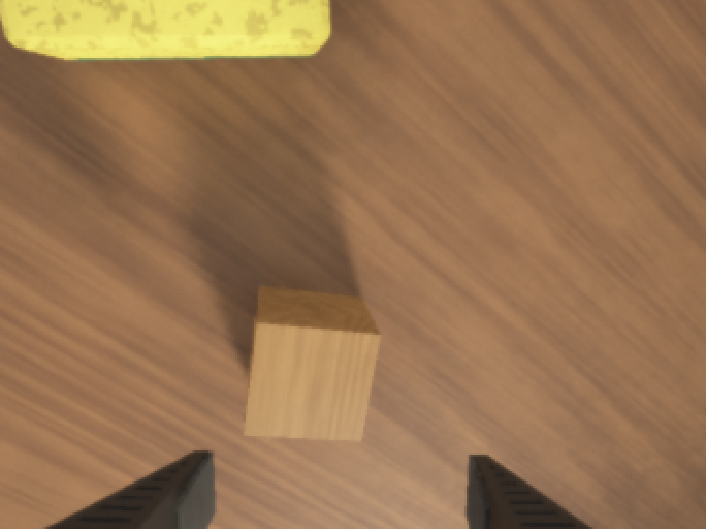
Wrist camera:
TCP approach offset of the block at pixel 310,366	7 mm
the spot at pixel 562,94 z-depth	181 mm
gripper aim correction toward the block at pixel 310,366	8 mm left / 31 mm up
Up or down in image to aim the fingers at the spot at pixel 562,94	up
L/R of the spot at pixel 562,94 w.r.t. gripper	right
